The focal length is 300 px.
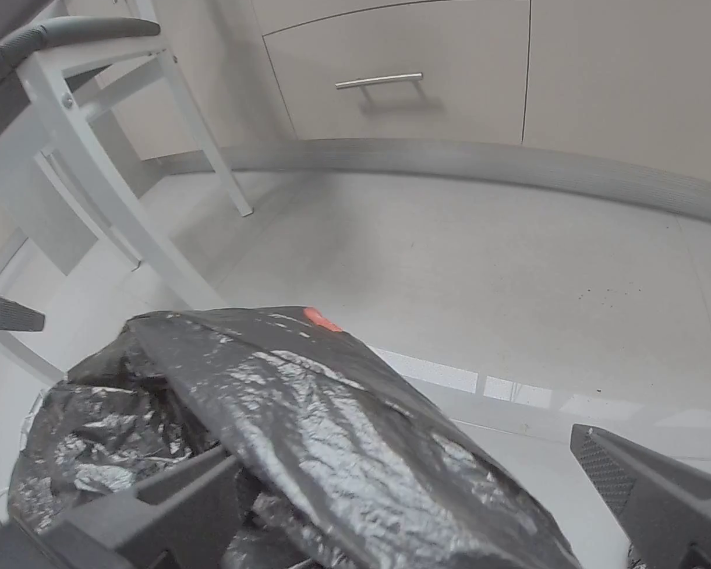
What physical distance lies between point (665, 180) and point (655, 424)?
427 millimetres

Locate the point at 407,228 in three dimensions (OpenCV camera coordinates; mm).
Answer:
(89, -99, 515)

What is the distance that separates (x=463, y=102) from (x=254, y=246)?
0.463 meters

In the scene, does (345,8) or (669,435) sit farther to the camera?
(345,8)

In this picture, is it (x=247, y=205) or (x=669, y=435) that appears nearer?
(x=669, y=435)

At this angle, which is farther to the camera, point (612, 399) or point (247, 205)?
point (247, 205)

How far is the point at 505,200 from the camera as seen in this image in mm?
496

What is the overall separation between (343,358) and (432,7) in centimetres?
46.5

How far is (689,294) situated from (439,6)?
553 millimetres

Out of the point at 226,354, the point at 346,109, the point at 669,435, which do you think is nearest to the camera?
the point at 226,354

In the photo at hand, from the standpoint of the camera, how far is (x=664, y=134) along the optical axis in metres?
0.258

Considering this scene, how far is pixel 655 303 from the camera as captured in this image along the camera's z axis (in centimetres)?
28.5

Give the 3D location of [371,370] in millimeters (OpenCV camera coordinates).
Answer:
(5, 31, 109)

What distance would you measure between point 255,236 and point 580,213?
2.079 feet

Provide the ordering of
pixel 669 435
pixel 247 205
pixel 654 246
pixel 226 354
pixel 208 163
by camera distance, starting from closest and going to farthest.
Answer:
pixel 226 354, pixel 669 435, pixel 654 246, pixel 247 205, pixel 208 163

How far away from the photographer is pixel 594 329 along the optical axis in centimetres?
30.1

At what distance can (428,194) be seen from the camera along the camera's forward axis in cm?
56.4

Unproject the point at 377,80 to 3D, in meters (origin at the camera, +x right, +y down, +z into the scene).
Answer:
(0.022, -0.317, 0.416)

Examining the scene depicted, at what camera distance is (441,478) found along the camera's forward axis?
0.068m

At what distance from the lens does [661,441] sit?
194mm

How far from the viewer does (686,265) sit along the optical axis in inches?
11.59

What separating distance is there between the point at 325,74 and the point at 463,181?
1.094ft

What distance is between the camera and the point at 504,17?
0.279m
